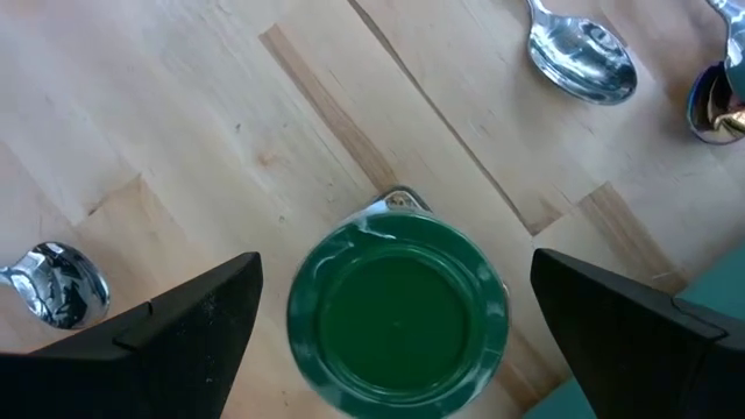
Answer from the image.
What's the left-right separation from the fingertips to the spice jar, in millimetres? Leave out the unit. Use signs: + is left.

+5

